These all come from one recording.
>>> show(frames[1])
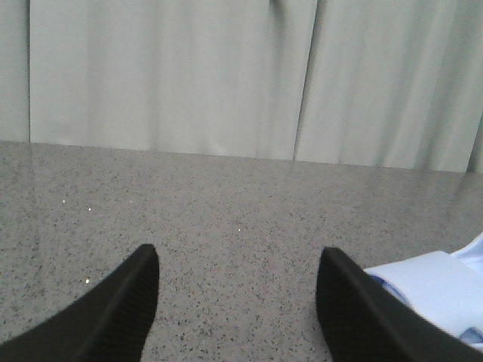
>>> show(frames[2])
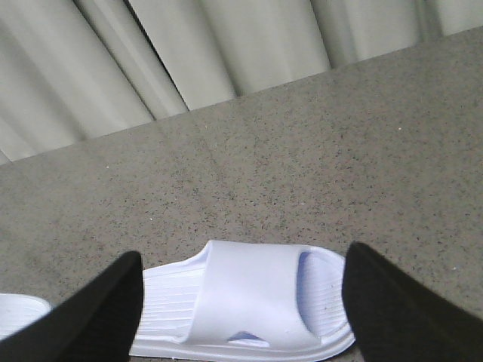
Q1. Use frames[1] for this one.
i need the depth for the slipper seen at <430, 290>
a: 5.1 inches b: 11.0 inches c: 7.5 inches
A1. b

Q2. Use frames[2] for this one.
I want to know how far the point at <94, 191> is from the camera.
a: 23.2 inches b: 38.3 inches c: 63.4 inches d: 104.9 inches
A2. a

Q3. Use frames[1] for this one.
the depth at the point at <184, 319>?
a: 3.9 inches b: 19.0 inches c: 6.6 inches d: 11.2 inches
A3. d

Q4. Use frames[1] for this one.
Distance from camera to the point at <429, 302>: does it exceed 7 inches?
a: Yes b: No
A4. a

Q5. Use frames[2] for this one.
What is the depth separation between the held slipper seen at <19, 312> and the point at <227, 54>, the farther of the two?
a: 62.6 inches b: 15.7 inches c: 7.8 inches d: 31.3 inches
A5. c

